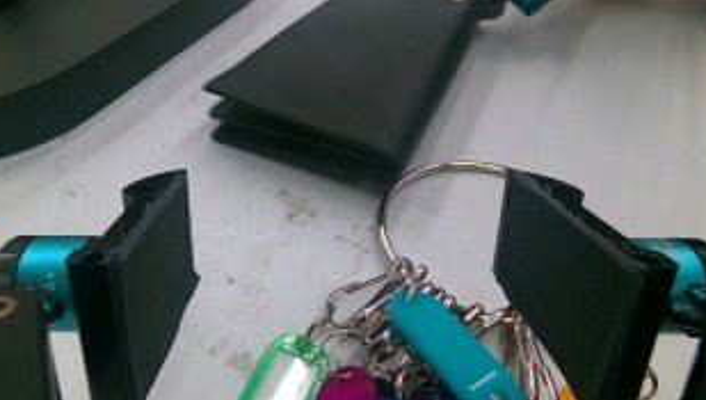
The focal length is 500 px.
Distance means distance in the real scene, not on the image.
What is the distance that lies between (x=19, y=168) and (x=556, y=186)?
21.8 centimetres

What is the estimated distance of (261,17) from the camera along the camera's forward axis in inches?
12.80

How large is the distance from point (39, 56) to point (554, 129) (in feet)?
0.948

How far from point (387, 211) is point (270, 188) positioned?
0.167 ft

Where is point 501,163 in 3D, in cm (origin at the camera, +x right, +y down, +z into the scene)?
(6.9, -1.7, 24.1)

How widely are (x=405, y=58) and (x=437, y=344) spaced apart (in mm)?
172

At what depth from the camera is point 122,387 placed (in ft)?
0.245

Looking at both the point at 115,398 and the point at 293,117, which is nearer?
the point at 115,398

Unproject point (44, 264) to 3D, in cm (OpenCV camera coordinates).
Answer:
(-5.0, 1.0, 7.6)

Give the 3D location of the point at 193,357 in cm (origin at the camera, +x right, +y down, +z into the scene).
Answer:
(-5.2, 5.1, 15.6)

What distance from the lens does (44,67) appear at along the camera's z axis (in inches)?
10.41

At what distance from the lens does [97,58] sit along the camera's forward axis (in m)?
0.227

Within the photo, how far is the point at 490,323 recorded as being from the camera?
172mm

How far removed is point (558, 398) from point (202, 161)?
0.166 meters

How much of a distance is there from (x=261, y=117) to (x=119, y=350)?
183 mm

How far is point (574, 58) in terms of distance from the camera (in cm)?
31.9

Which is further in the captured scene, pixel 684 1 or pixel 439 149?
pixel 684 1

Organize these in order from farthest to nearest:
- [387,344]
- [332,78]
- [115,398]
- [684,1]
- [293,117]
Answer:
[684,1]
[332,78]
[293,117]
[387,344]
[115,398]

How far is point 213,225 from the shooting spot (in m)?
0.197

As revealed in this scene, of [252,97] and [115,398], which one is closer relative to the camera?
[115,398]

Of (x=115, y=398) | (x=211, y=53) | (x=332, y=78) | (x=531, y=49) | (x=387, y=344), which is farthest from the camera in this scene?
(x=531, y=49)

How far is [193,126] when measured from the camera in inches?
9.40

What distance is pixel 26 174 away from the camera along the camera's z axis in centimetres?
20.5
